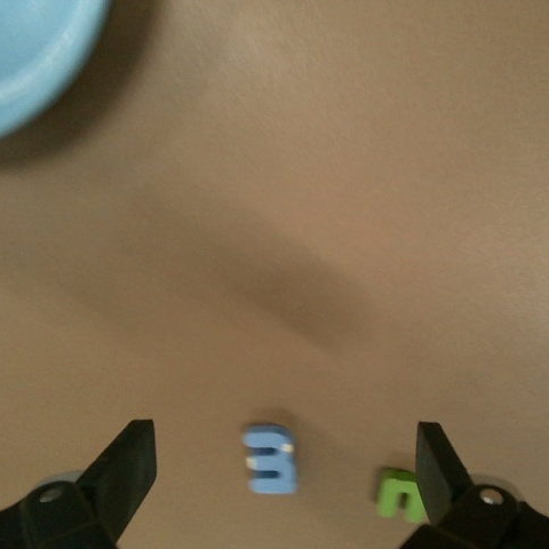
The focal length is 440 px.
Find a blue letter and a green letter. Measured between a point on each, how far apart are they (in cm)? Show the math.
Blue letter: at (271, 459), depth ≈ 23.1 cm
Green letter: at (399, 493), depth ≈ 22.7 cm
Offset in the image plane ≈ 6.8 cm
Depth offset = 23.1 - 22.7 = 0.4 cm
Total distance = √(offset in the image plane² + depth offset²) = √(6.8² + 0.4²) = 6.8 cm
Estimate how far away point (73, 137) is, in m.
0.214
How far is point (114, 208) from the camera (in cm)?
21.9
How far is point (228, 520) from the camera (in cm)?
25.1
